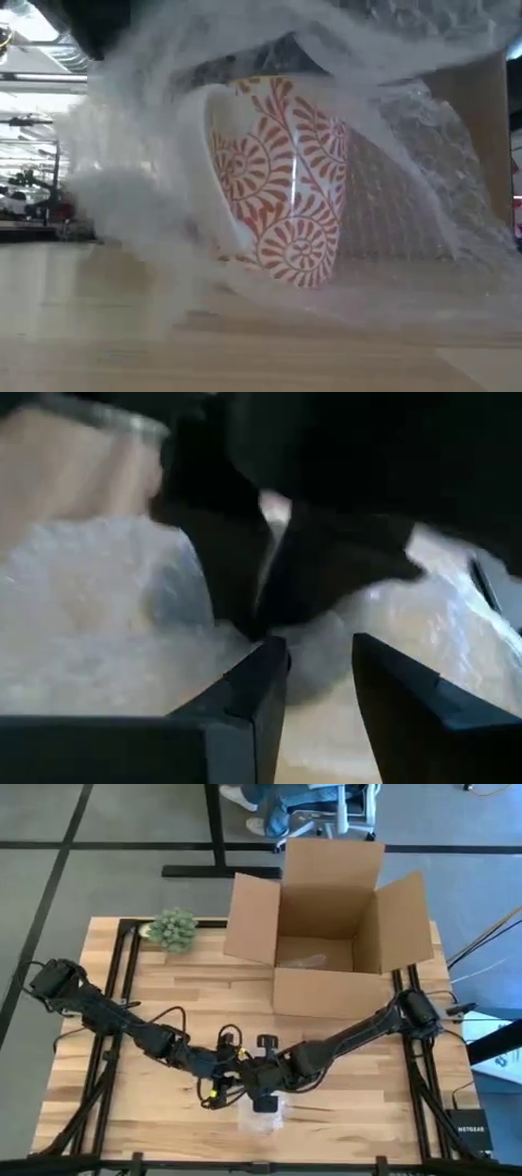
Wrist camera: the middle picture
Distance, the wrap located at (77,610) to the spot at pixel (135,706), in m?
0.082 m

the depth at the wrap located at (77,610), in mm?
238 mm

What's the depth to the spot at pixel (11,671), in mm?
210 mm

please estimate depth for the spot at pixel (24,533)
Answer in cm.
28.2 cm

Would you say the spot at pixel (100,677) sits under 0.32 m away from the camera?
yep

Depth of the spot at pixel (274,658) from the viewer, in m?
0.088 m

